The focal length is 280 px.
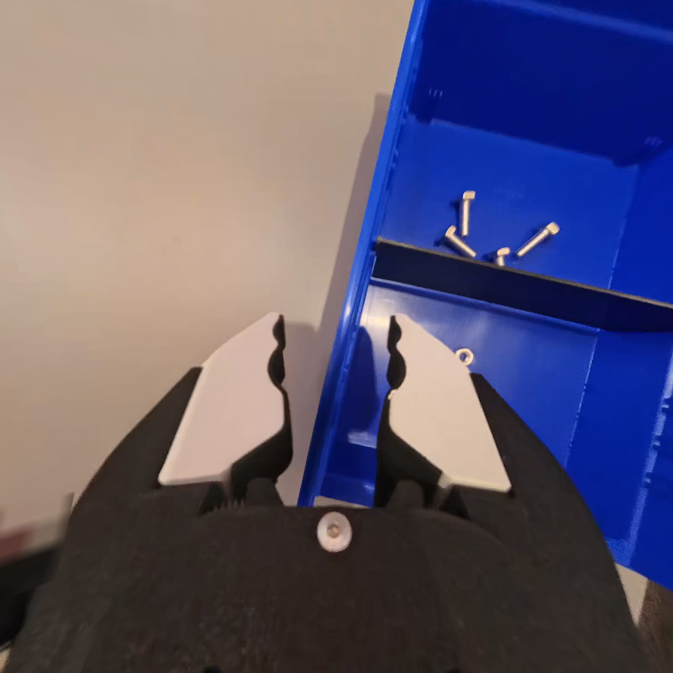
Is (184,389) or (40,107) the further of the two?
(40,107)

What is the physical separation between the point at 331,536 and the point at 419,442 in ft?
0.096

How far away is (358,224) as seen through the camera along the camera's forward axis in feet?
0.731

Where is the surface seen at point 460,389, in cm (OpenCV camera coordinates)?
(3.7, 1.6, 8.5)

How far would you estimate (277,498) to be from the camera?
0.057 meters

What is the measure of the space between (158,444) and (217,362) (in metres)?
0.031

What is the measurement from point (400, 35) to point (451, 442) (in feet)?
0.999

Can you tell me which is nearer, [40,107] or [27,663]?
[27,663]

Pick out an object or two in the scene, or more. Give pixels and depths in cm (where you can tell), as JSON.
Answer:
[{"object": "nut", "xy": [465, 355]}, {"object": "divider", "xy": [510, 287], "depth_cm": 16.3}]

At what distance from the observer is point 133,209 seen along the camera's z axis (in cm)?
22.2

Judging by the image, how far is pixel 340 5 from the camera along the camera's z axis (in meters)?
0.222

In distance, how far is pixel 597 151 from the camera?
21.5cm

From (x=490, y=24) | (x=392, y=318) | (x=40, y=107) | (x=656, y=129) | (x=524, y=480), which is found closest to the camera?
(x=524, y=480)

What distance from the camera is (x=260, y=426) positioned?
0.072 meters

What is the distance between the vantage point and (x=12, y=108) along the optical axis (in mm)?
221

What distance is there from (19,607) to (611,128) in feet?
1.857

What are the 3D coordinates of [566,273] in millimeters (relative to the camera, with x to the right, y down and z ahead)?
(179, -49, 220)

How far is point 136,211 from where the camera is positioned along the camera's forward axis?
222 mm
